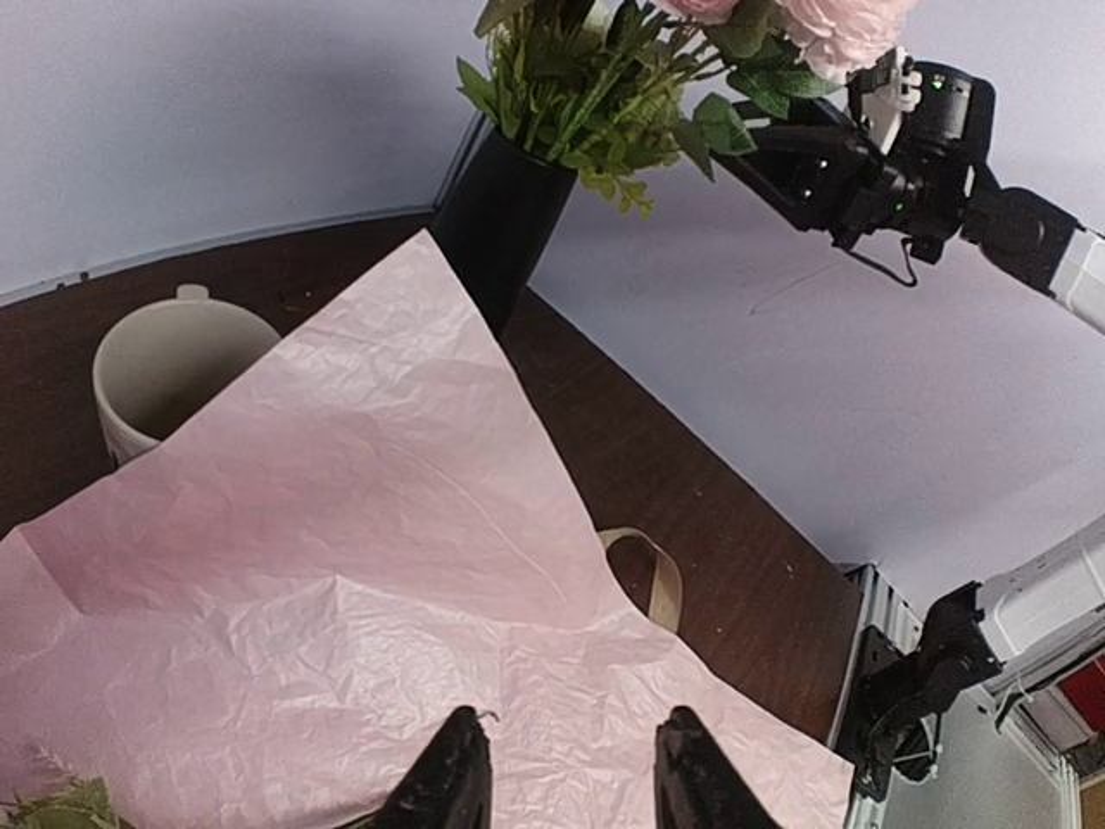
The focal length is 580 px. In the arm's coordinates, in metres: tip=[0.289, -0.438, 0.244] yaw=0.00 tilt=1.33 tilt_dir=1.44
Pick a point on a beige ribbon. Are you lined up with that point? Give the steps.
Beige ribbon: at (665, 603)
Going straight down, the gripper lands: below the picture
Offset right in the picture ≈ 0.195 m
Offset up in the picture ≈ 0.212 m
Picture right, in the arm's axes = (cos(yaw), sin(yaw)) = (cos(0.00), sin(0.00)) = (1.000, 0.000)
Picture up, in the arm's axes = (-sin(yaw), cos(yaw)) = (0.000, 1.000)
Move = offset right · picture right + offset up · picture up = 0.195 · (1.000, 0.000) + 0.212 · (0.000, 1.000) = (0.195, 0.212) m
Goal = tip + move = (0.289, -0.438) + (0.195, 0.212) = (0.484, -0.226) m
Distance to move = √(0.195² + 0.212²) = 0.288 m
Lined up (within 0.02 m)? 0.288 ≥ 0.02, so no
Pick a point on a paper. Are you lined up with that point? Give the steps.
Paper: at (354, 553)
Going straight down, the gripper lands: below the picture
Offset right in the picture ≈ -0.042 m
Offset up in the picture ≈ 0.136 m
Picture right, in the arm's axes = (cos(yaw), sin(yaw)) = (cos(0.00), sin(0.00)) = (1.000, 0.000)
Picture up, in the arm's axes = (-sin(yaw), cos(yaw)) = (0.000, 1.000)
Move = offset right · picture right + offset up · picture up = -0.042 · (1.000, 0.000) + 0.136 · (0.000, 1.000) = (-0.042, 0.136) m
Goal = tip + move = (0.289, -0.438) + (-0.042, 0.136) = (0.247, -0.302) m
Distance to move = √((-0.042)² + 0.136²) = 0.142 m
Lined up (within 0.02 m)? 0.142 ≥ 0.02, so no
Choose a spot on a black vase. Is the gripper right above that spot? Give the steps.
Black vase: at (492, 225)
Going straight down, the gripper lands: below the picture
Offset right in the picture ≈ -0.033 m
Offset up in the picture ≈ 0.347 m
Picture right, in the arm's axes = (cos(yaw), sin(yaw)) = (cos(0.00), sin(0.00)) = (1.000, 0.000)
Picture up, in the arm's axes = (-sin(yaw), cos(yaw)) = (0.000, 1.000)
Move = offset right · picture right + offset up · picture up = -0.033 · (1.000, 0.000) + 0.347 · (0.000, 1.000) = (-0.033, 0.347) m
Goal = tip + move = (0.289, -0.438) + (-0.033, 0.347) = (0.256, -0.091) m
Distance to move = √((-0.033)² + 0.347²) = 0.349 m
Lined up (within 0.02 m)? 0.349 ≥ 0.02, so no
